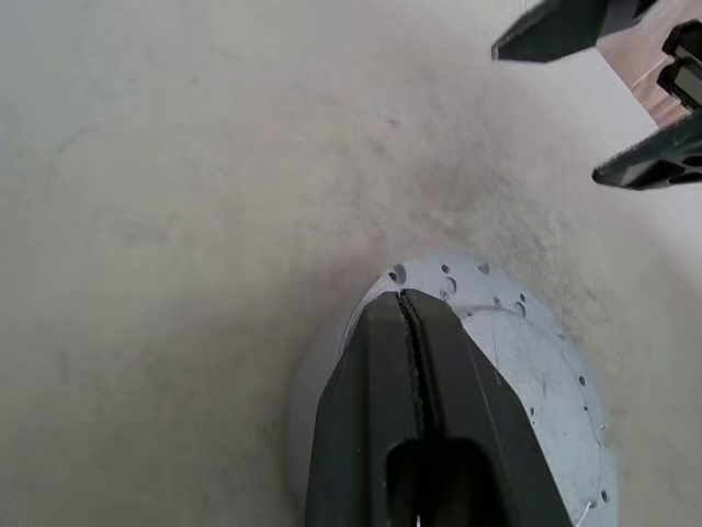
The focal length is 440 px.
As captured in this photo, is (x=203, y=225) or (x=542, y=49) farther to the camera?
(x=542, y=49)

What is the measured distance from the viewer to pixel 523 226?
0.669 feet

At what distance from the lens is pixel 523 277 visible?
186 millimetres

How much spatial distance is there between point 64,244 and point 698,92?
0.207 metres

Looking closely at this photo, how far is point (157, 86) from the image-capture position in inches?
4.84

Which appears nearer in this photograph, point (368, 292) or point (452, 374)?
point (452, 374)

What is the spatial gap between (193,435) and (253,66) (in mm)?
121

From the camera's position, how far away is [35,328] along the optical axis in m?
0.081

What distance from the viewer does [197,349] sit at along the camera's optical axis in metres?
0.094

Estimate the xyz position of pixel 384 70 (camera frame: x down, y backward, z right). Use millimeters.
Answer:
(-89, -197, 15)

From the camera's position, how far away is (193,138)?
0.121 metres

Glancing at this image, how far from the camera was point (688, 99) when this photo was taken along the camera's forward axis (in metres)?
0.159

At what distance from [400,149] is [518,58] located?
0.070m

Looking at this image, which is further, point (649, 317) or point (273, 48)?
point (649, 317)

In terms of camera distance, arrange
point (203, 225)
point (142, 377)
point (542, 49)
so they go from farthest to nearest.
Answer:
1. point (542, 49)
2. point (203, 225)
3. point (142, 377)

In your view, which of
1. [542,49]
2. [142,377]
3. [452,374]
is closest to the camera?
[452,374]

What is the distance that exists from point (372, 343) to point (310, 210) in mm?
68

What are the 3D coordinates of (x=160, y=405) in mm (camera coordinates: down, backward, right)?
(28, -85, -38)

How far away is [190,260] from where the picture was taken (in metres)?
0.104

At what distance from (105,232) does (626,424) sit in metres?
0.198

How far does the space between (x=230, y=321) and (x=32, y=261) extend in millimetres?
42

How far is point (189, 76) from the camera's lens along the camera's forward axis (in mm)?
131

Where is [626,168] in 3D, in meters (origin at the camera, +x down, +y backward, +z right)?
(-0.032, -0.143, 0.092)
